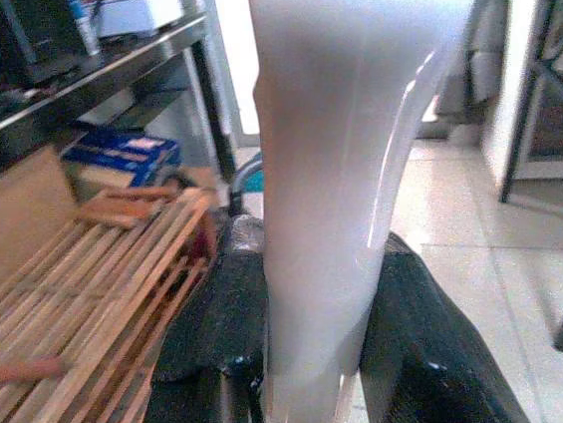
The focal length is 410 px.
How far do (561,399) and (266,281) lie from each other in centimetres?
98.4

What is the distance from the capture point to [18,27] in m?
0.731

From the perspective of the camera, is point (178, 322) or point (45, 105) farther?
point (45, 105)

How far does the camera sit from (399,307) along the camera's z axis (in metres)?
0.062

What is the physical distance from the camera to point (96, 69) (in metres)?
0.904

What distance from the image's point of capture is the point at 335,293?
67mm

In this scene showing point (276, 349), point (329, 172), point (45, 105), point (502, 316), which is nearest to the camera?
point (329, 172)

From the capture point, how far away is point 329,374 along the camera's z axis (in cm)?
7.7

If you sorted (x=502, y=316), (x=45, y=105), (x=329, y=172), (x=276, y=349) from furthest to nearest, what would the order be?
1. (x=502, y=316)
2. (x=45, y=105)
3. (x=276, y=349)
4. (x=329, y=172)

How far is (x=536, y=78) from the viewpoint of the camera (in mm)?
1047

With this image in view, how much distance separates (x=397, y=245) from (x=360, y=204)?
0.081ft

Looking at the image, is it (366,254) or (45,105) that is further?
(45,105)

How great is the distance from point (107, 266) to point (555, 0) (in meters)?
1.117

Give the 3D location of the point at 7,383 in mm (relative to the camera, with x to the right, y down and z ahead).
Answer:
(-353, 222, 521)

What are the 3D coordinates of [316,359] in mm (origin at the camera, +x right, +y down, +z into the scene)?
(6, 27, 75)

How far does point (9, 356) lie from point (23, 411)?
95mm

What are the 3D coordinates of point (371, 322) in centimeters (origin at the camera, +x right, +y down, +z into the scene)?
(1.5, 1.9, 6.9)

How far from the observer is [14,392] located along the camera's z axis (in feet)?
1.680

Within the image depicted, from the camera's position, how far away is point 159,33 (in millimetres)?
1143

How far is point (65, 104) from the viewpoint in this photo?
2.686ft
